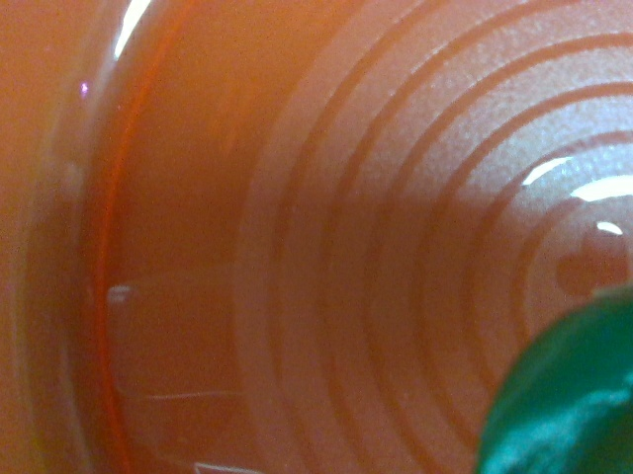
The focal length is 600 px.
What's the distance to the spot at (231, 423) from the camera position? I'd say 0.087 m.
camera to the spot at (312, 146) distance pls 0.086 m or so.
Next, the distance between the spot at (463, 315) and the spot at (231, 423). About 0.037 m, straight-line.
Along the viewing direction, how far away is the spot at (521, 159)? Its depth is about 0.086 m.
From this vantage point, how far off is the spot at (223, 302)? 0.087 m, roughly.
